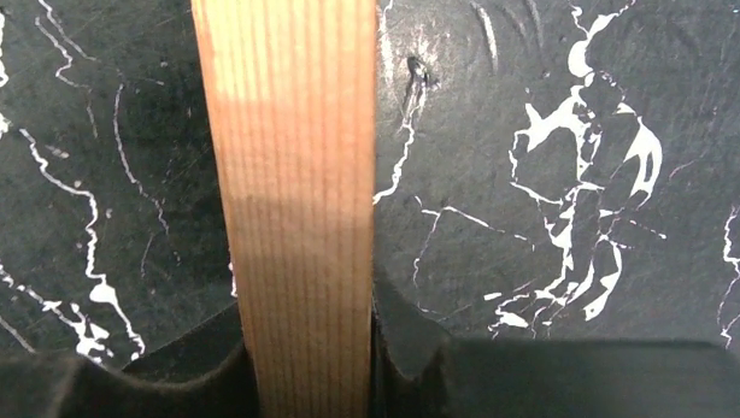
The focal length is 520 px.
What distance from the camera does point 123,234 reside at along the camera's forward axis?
0.141 metres

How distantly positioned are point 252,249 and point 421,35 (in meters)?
0.080

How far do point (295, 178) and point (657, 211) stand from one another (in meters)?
0.155

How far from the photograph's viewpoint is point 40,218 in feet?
0.439

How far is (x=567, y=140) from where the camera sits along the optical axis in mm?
156

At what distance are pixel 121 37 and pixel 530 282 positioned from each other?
14.7cm

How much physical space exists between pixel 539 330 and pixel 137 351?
0.142 m

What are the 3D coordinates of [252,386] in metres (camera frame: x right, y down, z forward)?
(-0.017, 0.026, 0.077)

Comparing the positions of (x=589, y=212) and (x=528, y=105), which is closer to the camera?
(x=528, y=105)

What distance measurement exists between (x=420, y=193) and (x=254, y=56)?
100mm

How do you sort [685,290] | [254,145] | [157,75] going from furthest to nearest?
[685,290]
[157,75]
[254,145]

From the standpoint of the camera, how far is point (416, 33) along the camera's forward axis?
0.425ft

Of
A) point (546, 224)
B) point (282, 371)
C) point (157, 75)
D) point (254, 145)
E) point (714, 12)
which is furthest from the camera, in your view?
point (546, 224)

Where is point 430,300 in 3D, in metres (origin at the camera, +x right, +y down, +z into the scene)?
(0.021, 0.031, 0.179)

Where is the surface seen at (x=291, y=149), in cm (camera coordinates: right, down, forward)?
(-1.0, -0.7, 6.6)

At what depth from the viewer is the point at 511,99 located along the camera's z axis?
145 millimetres

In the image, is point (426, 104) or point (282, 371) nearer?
point (282, 371)

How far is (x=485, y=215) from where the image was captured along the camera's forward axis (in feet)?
0.540

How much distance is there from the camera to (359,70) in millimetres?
61

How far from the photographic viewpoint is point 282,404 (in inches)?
3.53

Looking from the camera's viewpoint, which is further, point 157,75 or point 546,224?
point 546,224

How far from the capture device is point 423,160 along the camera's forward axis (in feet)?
0.489
